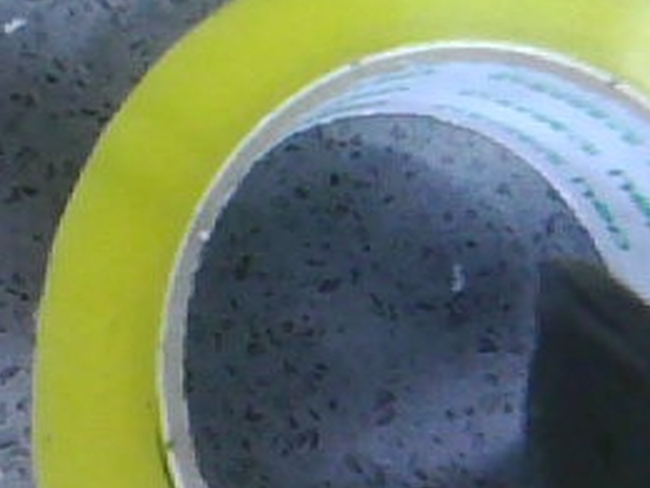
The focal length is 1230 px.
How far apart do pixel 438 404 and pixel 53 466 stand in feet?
0.242

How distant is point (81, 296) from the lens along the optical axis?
0.482 ft

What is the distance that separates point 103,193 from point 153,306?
0.58 inches

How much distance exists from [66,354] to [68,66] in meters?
0.061

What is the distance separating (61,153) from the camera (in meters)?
0.190

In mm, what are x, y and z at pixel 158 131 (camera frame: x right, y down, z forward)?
(-20, -14, 149)

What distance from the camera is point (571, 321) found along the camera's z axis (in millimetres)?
108

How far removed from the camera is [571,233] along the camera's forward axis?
204mm

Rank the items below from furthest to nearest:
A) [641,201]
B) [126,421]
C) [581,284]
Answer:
1. [641,201]
2. [126,421]
3. [581,284]

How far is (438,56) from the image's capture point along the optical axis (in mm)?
156

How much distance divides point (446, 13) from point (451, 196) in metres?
0.051

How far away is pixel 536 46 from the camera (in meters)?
0.157

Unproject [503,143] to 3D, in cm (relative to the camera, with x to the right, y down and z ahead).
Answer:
(2.9, -1.6, 19.9)

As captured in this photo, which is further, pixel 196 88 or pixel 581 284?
pixel 196 88

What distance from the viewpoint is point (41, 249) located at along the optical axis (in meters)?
0.191

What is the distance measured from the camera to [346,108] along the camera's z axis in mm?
188

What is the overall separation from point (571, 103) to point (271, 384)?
0.064 m

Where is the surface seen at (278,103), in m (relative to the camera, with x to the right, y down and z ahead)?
(-0.006, -0.017, 0.151)

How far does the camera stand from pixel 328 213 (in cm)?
19.8

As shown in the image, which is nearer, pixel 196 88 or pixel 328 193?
pixel 196 88

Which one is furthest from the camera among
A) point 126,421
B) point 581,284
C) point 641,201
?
point 641,201

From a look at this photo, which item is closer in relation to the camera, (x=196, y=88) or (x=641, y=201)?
(x=196, y=88)
